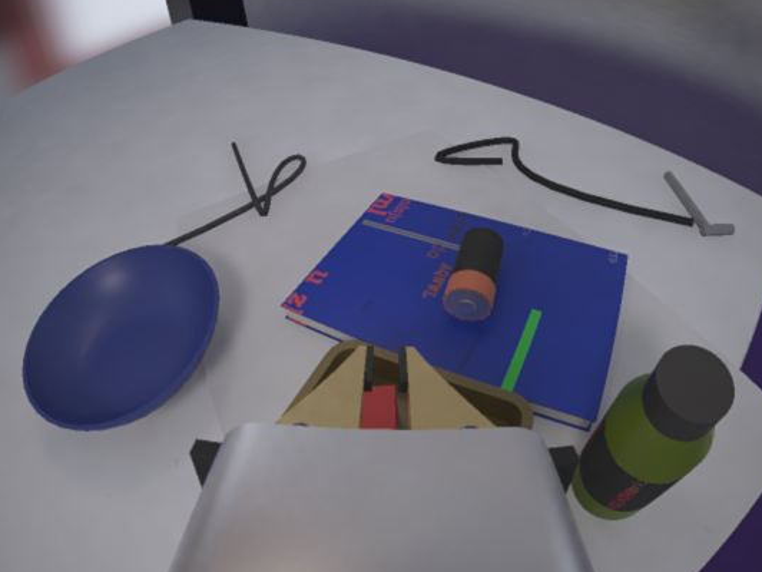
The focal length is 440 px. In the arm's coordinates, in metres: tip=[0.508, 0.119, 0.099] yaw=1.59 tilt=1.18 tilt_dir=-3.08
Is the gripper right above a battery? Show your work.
Battery: at (474, 274)
Spot straight below the gripper: (400, 440)
Error right in the image ≈ 0.040 m
Error up in the image ≈ 0.073 m
Image right, in the arm's axes = (cos(yaw), sin(yaw)) = (cos(1.59), sin(1.59)) = (-0.019, 1.000)
Image up, in the arm's axes = (-sin(yaw), cos(yaw)) = (-1.000, -0.019)
Move = error right × image right + error up × image up = 0.040 × (-0.019, 1.000) + 0.073 × (-1.000, -0.019) = (-0.074, 0.039) m
Goal = tip + move = (0.508, 0.119) + (-0.074, 0.039) = (0.434, 0.158) m
Distance to move = √((-0.074)² + 0.039²) = 0.084 m
Lined up (within 0.02 m)? 0.084 ≥ 0.02, so no
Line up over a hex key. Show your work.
Hex key: at (693, 212)
Spot straight below the gripper: (400, 440)
Error right in the image ≈ 0.236 m
Error up in the image ≈ 0.153 m
Image right, in the arm's axes = (cos(yaw), sin(yaw)) = (cos(1.59), sin(1.59)) = (-0.019, 1.000)
Image up, in the arm's axes = (-sin(yaw), cos(yaw)) = (-1.000, -0.019)
Move = error right × image right + error up × image up = 0.236 × (-0.019, 1.000) + 0.153 × (-1.000, -0.019) = (-0.157, 0.233) m
Goal = tip + move = (0.508, 0.119) + (-0.157, 0.233) = (0.351, 0.352) m
Distance to move = √((-0.157)² + 0.233²) = 0.281 m
Lined up before moving (within 0.02 m)? 0.281 ≥ 0.02, so no
